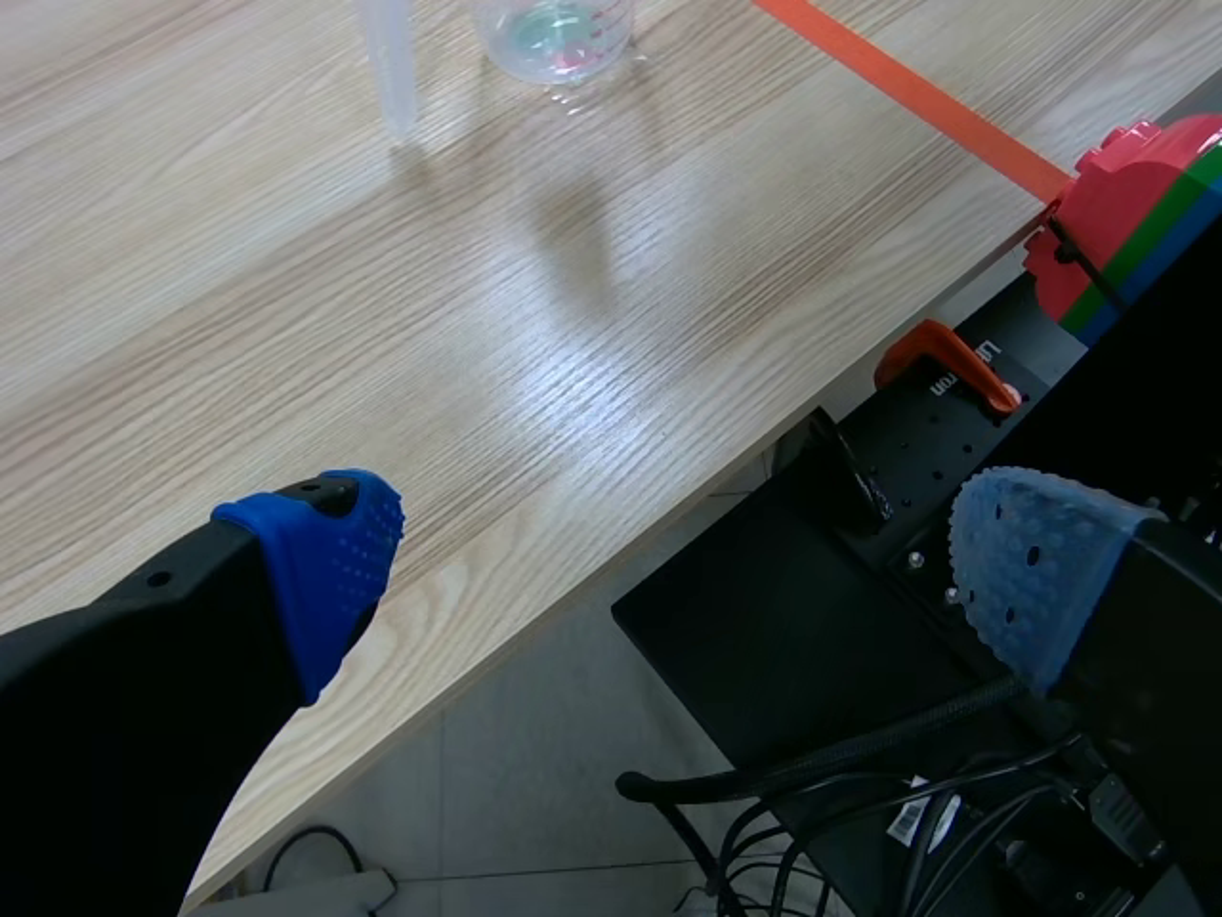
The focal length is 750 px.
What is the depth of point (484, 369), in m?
0.29
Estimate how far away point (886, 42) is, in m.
0.35
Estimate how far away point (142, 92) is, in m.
0.37
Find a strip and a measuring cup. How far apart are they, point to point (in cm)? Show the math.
Strip: pixel (930, 104), depth ~ 33.8 cm
Measuring cup: pixel (548, 42), depth ~ 33.2 cm
Offset in the image plane ~ 17.5 cm
Depth offset = 33.8 - 33.2 = 0.6 cm
Distance = sqrt(offset in the image plane**2 + depth offset**2) = sqrt(17.5**2 + 0.6**2) = 17.5 cm
